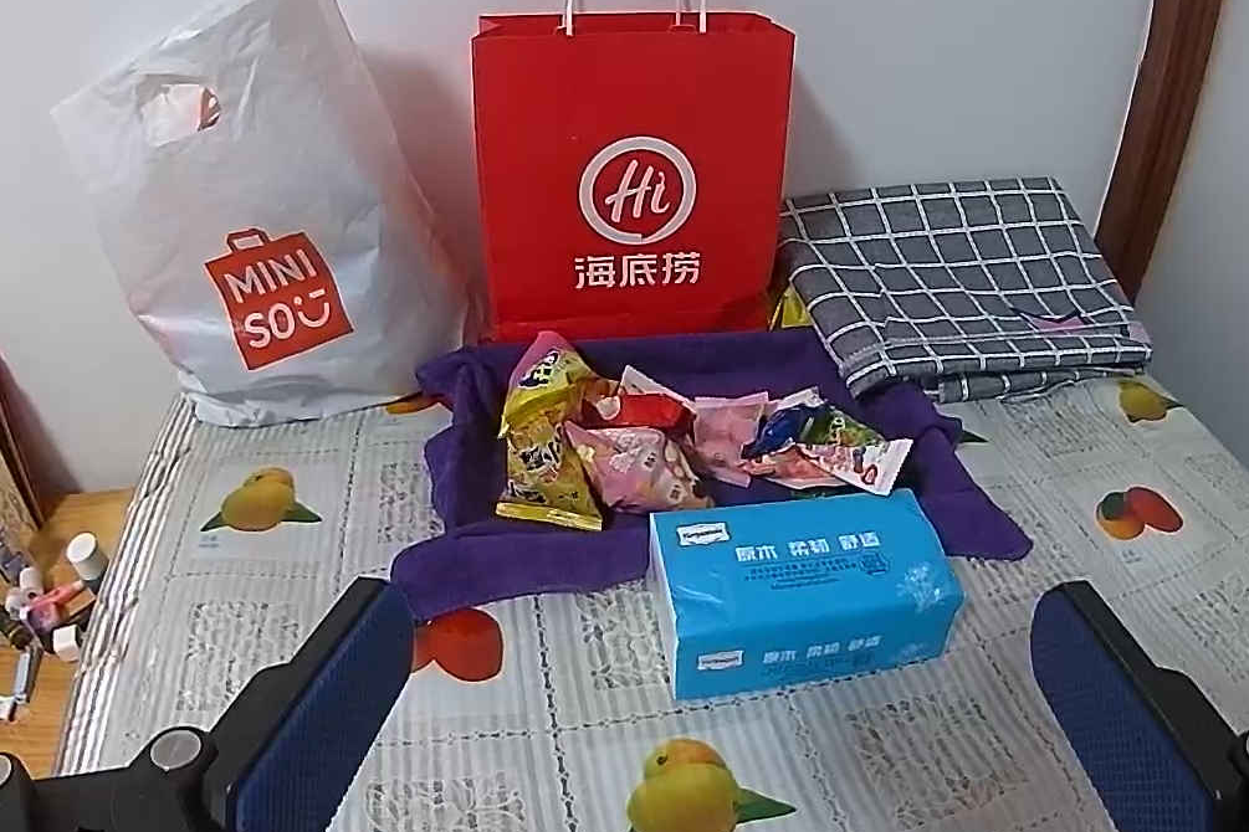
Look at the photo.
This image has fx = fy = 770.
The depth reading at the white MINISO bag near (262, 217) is 0.43 m.
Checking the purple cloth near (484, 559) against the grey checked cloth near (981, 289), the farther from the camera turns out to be the grey checked cloth.
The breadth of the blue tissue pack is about 0.10 m.
